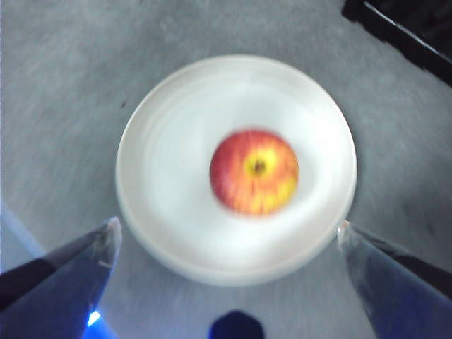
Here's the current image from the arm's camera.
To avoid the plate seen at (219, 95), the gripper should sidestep right.
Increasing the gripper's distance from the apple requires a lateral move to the left.
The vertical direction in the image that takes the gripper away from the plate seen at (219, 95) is down.
